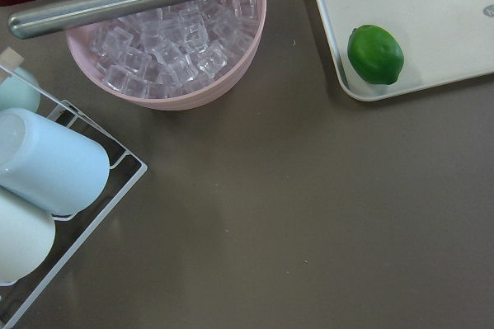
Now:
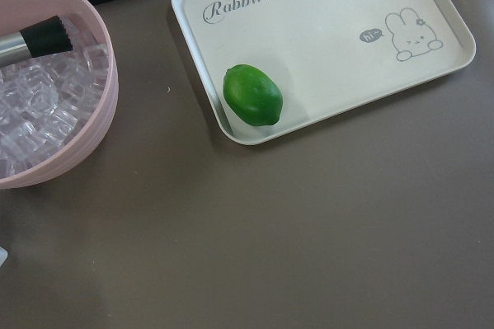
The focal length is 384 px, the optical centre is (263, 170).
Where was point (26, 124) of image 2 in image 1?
[186, 57]
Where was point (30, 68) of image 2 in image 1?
[188, 10]
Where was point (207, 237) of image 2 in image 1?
[316, 178]
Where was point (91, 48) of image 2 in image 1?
out of view
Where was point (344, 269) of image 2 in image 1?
[438, 225]
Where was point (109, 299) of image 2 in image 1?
[227, 217]
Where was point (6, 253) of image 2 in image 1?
[145, 167]
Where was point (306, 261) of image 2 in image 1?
[403, 212]
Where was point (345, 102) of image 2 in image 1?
[461, 72]
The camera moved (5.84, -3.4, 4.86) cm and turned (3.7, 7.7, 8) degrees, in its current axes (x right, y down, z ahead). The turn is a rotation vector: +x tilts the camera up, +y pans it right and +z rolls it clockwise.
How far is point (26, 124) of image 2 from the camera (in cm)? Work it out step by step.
Same point in image 1: (186, 57)
Lens distortion: small
With the camera's turn undone = (186, 57) rotated by (-3.7, -7.7, -8) degrees = (118, 95)
Shift in x = 118 − 26 = 92 px
Pixels from centre = 118 − 263 = -145 px
Depth = (focal length × move right − pixels from centre × move ahead) / shift = (384 × 5.84 − (-145) × 4.86) / 92 = (2242.56 − (-704.7)) / 92 = 2947.26 / 92 = 32.0 cm
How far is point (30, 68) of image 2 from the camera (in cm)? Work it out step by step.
Same point in image 1: (188, 10)
Lens distortion: small
With the camera's turn undone = (188, 10) rotated by (-3.7, -7.7, -8) degrees = (115, 48)
Shift in x = 115 − 30 = 85 px
Pixels from centre = 115 − 263 = -148 px
Depth = (focal length × move right − pixels from centre × move ahead) / shift = (384 × 5.84 − (-148) × 4.86) / 85 = (2242.56 − (-719.28)) / 85 = 2961.84 / 85 = 34.8 cm
